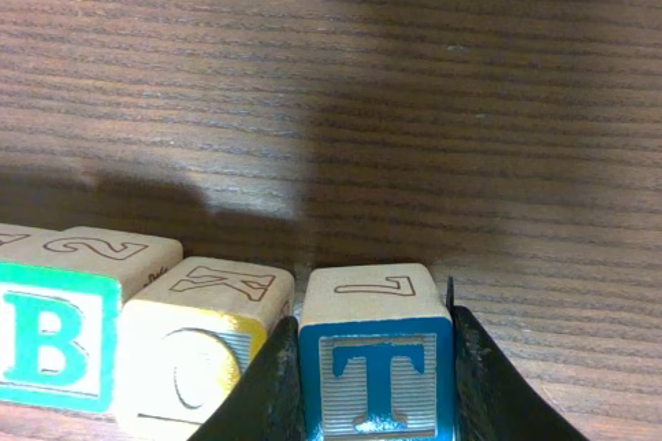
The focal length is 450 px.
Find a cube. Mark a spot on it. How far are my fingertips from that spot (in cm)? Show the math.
Where the fingertips would meet: at (364, 356), depth ≈ 9.5 cm
Cube: at (376, 345), depth ≈ 8.1 cm
Forward = object depth − fingertip depth = 8.1 − 9.5 = -1.4 cm
Right of the fingertips ≈ 0.2 cm
Down from the fingertips ≈ -0.7 cm
Total distance = √(forward² + right² + down²) = √((-1.4)² + 0.2² + (-0.7)²) = 1.6 cm
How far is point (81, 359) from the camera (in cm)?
8.9
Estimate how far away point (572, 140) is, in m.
0.110
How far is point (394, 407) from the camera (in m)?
0.081
